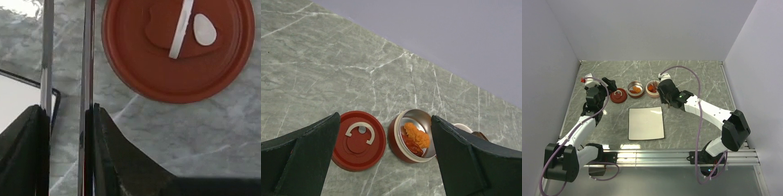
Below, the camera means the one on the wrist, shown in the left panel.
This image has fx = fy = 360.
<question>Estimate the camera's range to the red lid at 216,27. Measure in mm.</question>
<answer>275 mm.</answer>
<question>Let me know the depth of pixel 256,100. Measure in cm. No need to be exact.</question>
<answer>31 cm.</answer>
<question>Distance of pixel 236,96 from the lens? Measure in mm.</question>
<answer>304 mm.</answer>
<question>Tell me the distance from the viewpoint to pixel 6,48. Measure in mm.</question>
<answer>269 mm.</answer>
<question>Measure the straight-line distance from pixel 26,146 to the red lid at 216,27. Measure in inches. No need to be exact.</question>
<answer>8 in.</answer>
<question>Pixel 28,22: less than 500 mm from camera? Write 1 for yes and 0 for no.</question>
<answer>1</answer>
